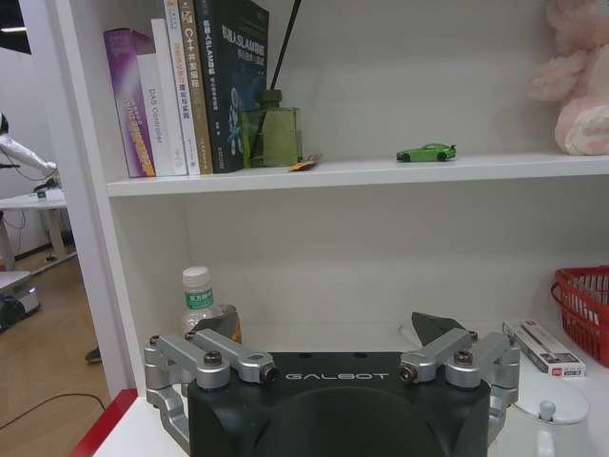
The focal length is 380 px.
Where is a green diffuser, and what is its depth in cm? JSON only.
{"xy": [271, 133], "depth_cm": 58.1}
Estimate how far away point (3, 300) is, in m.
2.473
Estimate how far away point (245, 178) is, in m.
0.492
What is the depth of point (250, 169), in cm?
56.8
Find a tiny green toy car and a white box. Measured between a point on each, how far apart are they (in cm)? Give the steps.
Tiny green toy car: at (427, 153), depth ≈ 52.4 cm
White box: at (542, 346), depth ≈ 63.3 cm
Difference in the image plane ≈ 38.1 cm
Depth difference = 63.3 - 52.4 = 10.9 cm
Distance = √(difference in the image plane² + depth difference²) = √(38.1² + 10.9²) = 39.6 cm
